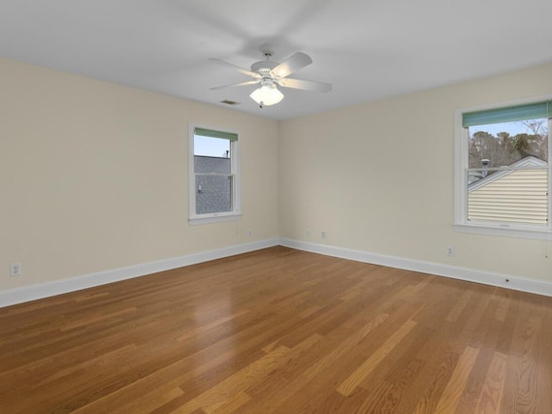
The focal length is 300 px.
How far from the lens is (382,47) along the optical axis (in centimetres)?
283

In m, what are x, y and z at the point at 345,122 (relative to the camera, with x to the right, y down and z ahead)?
(1.15, -1.39, 4.95)

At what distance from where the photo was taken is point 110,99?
147 inches

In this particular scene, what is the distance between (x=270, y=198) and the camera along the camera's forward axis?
591cm

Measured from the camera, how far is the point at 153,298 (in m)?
3.26

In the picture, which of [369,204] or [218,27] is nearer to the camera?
[218,27]

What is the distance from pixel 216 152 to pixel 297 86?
2.43m

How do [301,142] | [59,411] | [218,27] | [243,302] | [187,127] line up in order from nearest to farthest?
1. [59,411]
2. [218,27]
3. [243,302]
4. [187,127]
5. [301,142]

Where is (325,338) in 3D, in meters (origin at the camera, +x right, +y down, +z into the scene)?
(0.39, 1.05, 2.38)

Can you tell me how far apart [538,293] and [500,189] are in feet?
3.98

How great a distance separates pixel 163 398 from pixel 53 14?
282cm

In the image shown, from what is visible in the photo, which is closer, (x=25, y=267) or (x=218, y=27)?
(x=218, y=27)

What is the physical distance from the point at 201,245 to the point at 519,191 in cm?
430

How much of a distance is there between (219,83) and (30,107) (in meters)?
2.07

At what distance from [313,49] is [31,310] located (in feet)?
12.3

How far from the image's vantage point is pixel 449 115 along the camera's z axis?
152 inches

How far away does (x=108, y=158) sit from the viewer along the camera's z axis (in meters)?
3.76

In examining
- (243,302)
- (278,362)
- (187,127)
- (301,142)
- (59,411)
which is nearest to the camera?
(59,411)

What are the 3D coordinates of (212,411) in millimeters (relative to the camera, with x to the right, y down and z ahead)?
(-340, 1102, 1603)

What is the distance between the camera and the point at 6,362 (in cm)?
206

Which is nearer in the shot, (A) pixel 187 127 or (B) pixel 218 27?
(B) pixel 218 27

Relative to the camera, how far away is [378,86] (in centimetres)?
392

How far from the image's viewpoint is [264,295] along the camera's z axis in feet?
10.9
